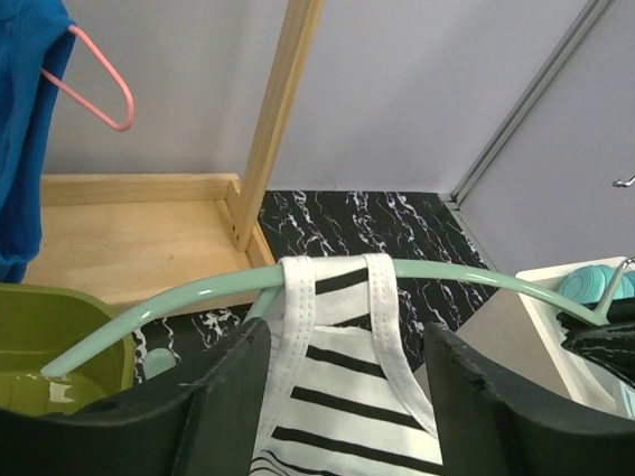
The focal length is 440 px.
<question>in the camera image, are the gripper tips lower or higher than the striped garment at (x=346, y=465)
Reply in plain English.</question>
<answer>The gripper tips are higher in the camera image.</answer>
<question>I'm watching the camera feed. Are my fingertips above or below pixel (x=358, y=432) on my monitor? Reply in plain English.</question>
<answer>In the picture, the fingertips are above pixel (x=358, y=432).</answer>
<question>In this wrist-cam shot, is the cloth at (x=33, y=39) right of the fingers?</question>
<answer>no</answer>
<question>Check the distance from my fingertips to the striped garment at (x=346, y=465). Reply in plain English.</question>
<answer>Looks like 0.081m.</answer>
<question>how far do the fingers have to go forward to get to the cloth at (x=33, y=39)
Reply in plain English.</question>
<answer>Roughly 0.199m ahead of the tips.</answer>
